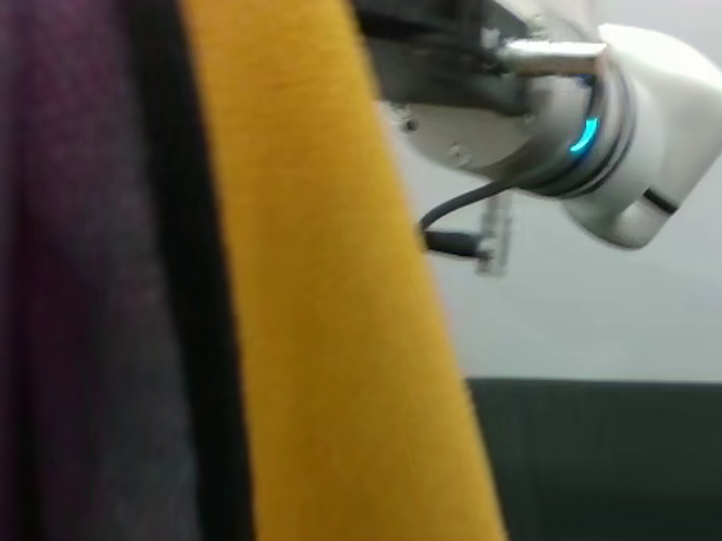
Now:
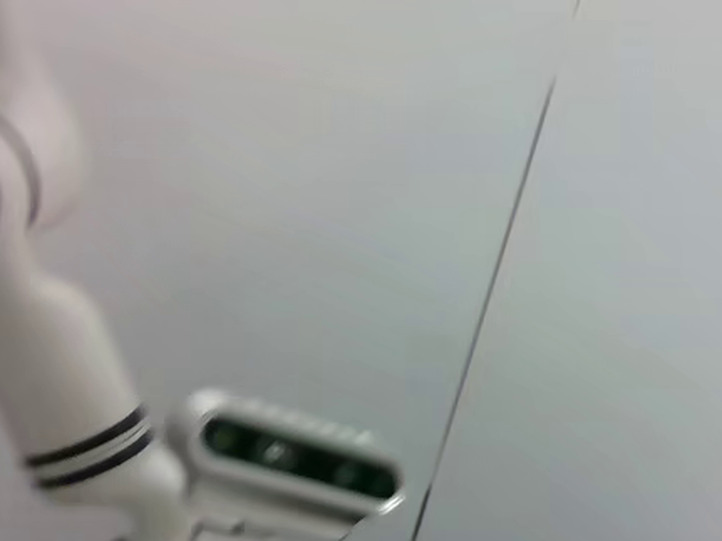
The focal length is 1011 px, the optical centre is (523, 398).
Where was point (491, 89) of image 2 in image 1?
out of view
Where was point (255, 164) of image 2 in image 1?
out of view
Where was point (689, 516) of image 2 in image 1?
out of view
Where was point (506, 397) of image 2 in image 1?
out of view
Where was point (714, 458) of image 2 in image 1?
out of view
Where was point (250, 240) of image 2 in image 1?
out of view
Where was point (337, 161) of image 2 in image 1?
out of view
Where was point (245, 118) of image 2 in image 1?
out of view
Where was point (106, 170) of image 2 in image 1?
out of view
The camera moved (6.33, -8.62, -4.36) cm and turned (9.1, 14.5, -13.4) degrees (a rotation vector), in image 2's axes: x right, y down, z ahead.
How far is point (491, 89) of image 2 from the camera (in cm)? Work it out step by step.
In image 1: out of view, so can't triangulate
Depth: about 75.7 cm
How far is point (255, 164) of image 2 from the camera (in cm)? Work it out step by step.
In image 1: out of view, so can't triangulate
Depth: about 73.4 cm
